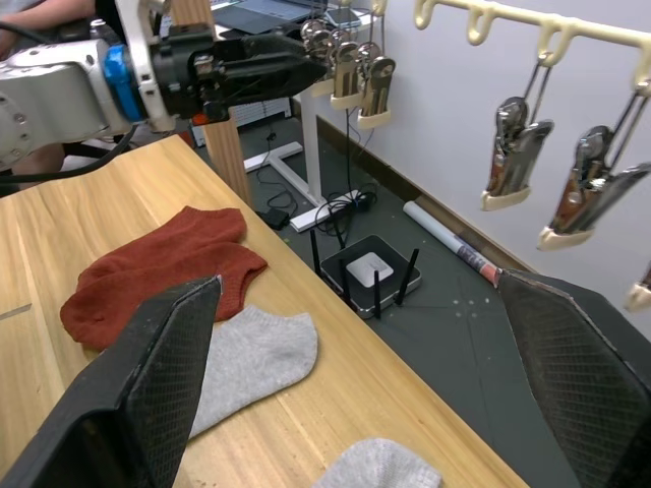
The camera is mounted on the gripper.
depth from camera for point (x=187, y=201)
Tell me briefly. 20.9 in from the camera.
From where this photo was taken, how far away is point (x=320, y=463)? Tell me briefly. Approximately 11.5 in.
How far off is point (x=237, y=260) from point (x=206, y=197)? Tell me briefly. Roughly 5.7 in in a straight line.
what is distance of point (x=134, y=20) to the camera
Tell me briefly. Close to 9.4 in.
Depth of point (x=206, y=197) from the viewer? Tell me briefly. 21.1 in from the camera.
In this picture, how far from the camera is point (x=237, y=260)? Tell me briefly. The depth is 17.0 in.
How far back from the lens is point (x=44, y=341)? Tell me briefly. The camera is 15.2 in from point (x=44, y=341).
Quick one: depth of point (x=65, y=326)? Tell me briefly. Looks like 14.6 in.
